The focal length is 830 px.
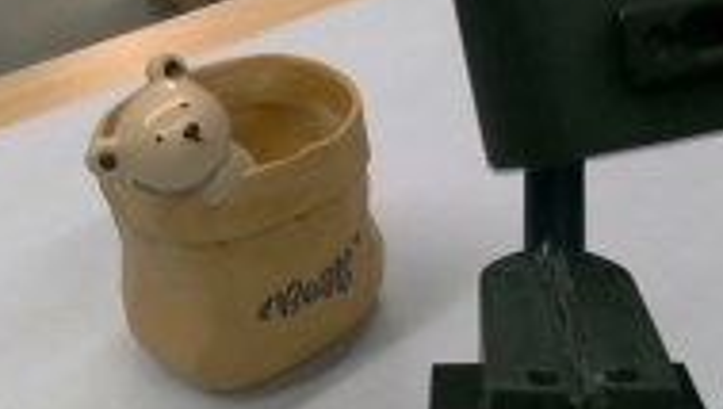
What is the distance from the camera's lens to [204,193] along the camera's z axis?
220mm

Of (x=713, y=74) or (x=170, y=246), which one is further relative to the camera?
(x=170, y=246)

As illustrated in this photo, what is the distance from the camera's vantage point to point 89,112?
417 millimetres

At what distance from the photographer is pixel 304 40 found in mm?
464

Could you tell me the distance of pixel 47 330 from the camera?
29.7 centimetres

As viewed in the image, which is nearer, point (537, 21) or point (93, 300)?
point (537, 21)

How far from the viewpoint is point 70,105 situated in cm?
42.3

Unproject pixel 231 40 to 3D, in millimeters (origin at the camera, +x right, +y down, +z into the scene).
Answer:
(-74, -96, 511)

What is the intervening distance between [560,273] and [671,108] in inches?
0.92

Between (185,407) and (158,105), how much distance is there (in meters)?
0.102

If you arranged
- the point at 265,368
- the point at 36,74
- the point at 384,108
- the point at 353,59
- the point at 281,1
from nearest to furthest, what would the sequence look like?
the point at 265,368 → the point at 384,108 → the point at 353,59 → the point at 36,74 → the point at 281,1

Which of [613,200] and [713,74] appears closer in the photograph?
[713,74]

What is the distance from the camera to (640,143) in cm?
9.3

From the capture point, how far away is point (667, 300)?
28.1 cm

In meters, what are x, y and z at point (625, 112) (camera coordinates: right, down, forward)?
(0.030, -0.011, 0.094)

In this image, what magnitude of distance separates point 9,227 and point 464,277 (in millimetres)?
183

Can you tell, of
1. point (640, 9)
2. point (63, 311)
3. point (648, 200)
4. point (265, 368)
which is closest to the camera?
point (640, 9)

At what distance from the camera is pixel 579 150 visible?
96 millimetres

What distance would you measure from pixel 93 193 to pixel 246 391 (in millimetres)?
138

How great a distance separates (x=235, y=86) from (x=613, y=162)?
0.544 feet

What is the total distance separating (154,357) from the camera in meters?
0.282

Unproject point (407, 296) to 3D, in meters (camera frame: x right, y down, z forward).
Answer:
(0.017, 0.033, 0.295)

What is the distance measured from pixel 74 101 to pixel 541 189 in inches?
16.21
